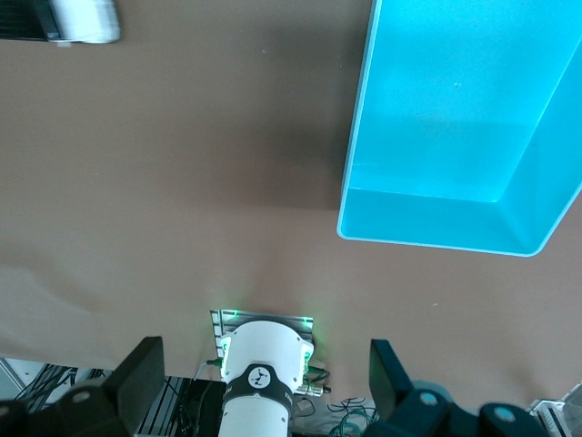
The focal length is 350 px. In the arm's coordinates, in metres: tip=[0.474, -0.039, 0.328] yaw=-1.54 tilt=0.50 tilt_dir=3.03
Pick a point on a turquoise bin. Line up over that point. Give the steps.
Turquoise bin: at (466, 149)
Going straight down, the gripper lands at: (300, 115)
Error right in the image ~ 0.210 m
Error up in the image ~ -0.040 m
Image right, in the arm's axes = (cos(yaw), sin(yaw)) = (cos(-1.54), sin(-1.54)) = (0.031, -1.000)
Image up, in the arm's axes = (-sin(yaw), cos(yaw)) = (1.000, 0.031)
Move = error right * image right + error up * image up = 0.210 * (0.031, -1.000) + (-0.040) * (1.000, 0.031) = (-0.033, -0.211) m
New position = tip + move = (0.474, -0.039) + (-0.033, -0.211) = (0.441, -0.250) m
Length of the move = sqrt((-0.033)**2 + (-0.211)**2) = 0.214 m
Lined up before moving (within 0.02 m)? 0.214 >= 0.02, so no
